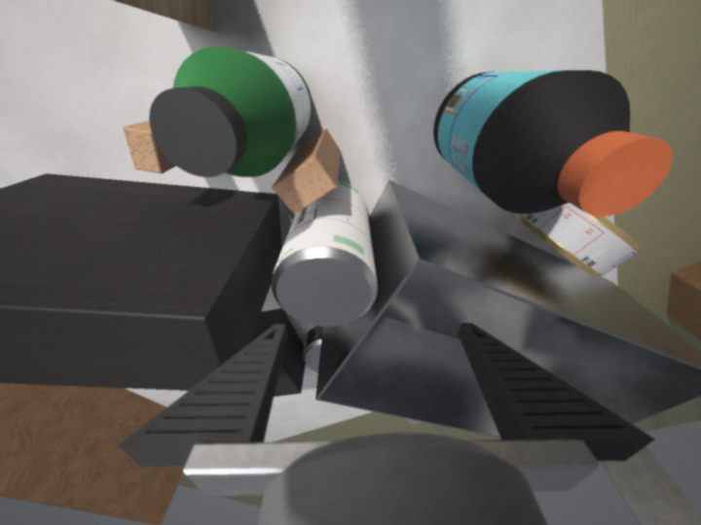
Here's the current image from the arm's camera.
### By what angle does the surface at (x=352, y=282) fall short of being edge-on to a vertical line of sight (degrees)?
90

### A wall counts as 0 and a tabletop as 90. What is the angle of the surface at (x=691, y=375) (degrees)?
0

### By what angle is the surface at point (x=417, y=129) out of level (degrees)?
0

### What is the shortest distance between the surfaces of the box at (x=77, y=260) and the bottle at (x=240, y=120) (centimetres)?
4.6

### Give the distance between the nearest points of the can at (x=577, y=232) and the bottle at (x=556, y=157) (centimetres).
3.6

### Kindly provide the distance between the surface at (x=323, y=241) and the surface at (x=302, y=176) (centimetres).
3.9

